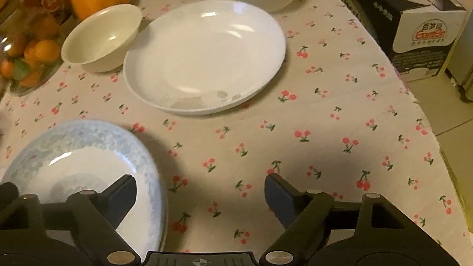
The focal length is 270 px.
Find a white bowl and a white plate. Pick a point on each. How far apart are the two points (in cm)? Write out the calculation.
White bowl: at (100, 41), depth ≈ 35.5 cm
White plate: at (207, 56), depth ≈ 30.6 cm
Gap in the image plane ≈ 15.4 cm
Depth gap = 35.5 − 30.6 = 4.9 cm
Distance = √(gap in the image plane² + depth gap²) = √(15.4² + 4.9²) = 16.2 cm
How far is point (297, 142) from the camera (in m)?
0.221
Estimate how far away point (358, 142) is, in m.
0.206
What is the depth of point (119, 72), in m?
0.325
